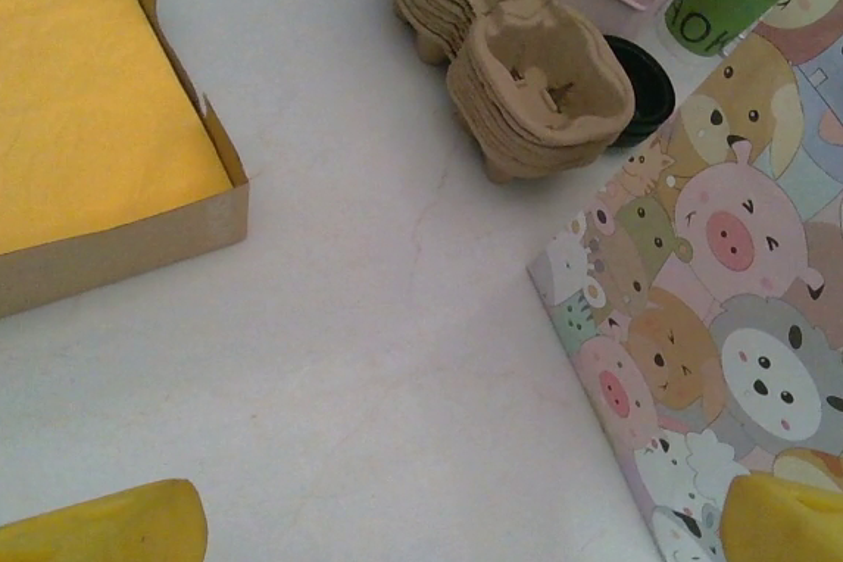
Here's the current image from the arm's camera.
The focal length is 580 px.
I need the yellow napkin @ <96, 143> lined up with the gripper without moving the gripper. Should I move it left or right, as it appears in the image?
Right.
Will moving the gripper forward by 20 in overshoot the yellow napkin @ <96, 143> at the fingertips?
Yes.
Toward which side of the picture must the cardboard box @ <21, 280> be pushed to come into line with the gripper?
Right.
